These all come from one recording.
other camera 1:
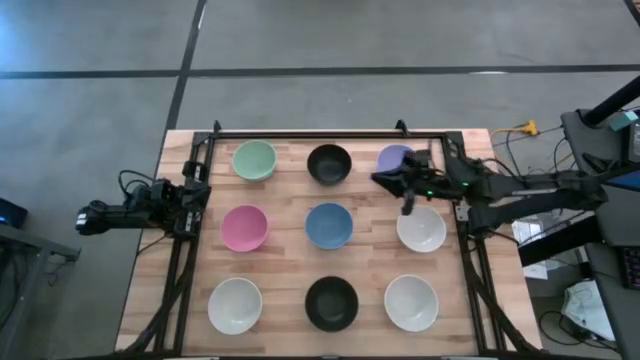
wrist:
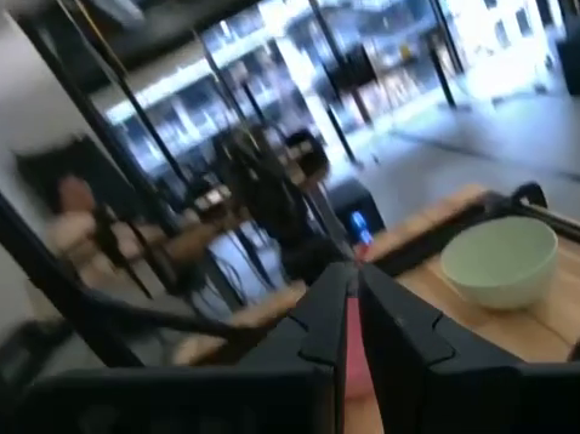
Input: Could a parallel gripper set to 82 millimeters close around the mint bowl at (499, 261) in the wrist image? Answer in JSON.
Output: {"result": false}
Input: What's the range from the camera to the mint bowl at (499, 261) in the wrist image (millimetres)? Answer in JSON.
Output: {"result_mm": 575}
